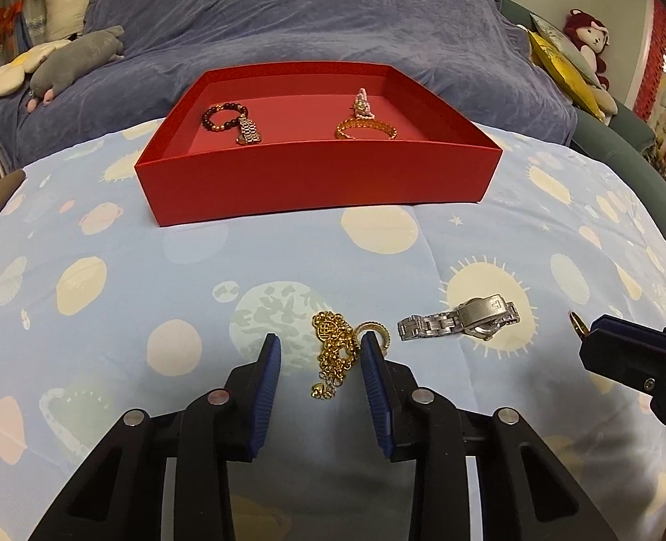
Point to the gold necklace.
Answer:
(333, 354)

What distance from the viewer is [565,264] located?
0.179m

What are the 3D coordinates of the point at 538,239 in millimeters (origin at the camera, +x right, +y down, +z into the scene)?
(166, -25, 190)

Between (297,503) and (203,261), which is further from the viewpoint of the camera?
(203,261)

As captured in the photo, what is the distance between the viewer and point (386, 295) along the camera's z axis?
0.148m

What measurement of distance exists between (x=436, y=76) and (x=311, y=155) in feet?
2.479

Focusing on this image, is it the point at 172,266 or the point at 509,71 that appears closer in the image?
the point at 172,266

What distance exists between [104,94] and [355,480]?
947mm

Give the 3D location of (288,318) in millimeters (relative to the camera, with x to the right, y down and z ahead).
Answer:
(-21, 23, 135)

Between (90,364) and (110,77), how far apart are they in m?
0.890

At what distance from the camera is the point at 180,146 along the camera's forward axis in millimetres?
204

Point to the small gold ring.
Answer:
(386,337)

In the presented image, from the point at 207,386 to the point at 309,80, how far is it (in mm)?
352

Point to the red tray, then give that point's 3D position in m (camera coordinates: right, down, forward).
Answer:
[317, 181], at (-0.009, -0.053, 0.166)

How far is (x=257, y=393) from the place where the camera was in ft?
0.264

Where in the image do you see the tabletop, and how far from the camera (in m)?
(415, 260), 0.165 m

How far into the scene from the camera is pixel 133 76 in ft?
1.675

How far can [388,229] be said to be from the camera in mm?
179

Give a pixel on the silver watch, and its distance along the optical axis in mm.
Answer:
[459, 324], 135 mm

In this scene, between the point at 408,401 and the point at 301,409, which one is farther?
the point at 301,409

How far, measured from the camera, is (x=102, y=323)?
4.67 inches

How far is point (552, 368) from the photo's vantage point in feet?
0.409
